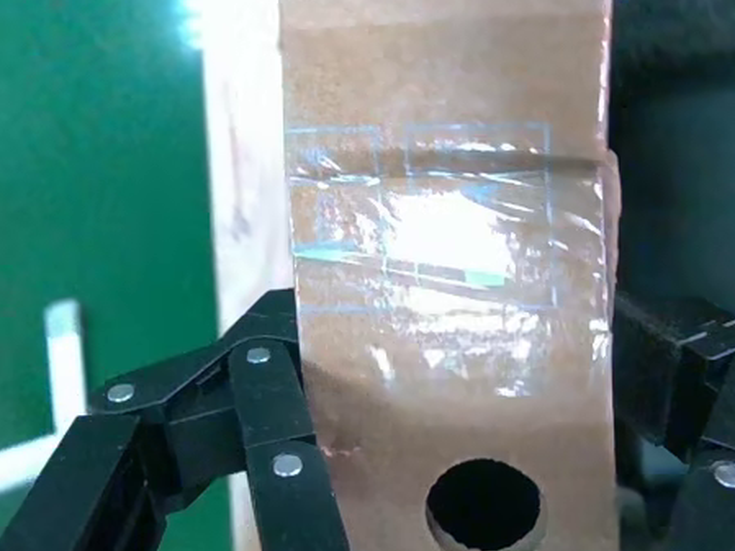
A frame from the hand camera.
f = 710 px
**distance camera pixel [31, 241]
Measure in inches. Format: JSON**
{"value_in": 19.4}

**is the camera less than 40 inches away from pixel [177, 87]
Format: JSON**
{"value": true}

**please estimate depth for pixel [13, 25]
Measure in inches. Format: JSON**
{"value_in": 18.9}

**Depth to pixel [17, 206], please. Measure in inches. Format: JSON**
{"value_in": 19.5}

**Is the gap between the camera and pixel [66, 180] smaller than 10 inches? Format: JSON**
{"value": false}

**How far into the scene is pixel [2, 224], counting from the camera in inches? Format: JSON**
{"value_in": 19.8}

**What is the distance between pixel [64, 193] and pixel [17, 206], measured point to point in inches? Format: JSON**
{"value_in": 1.7}

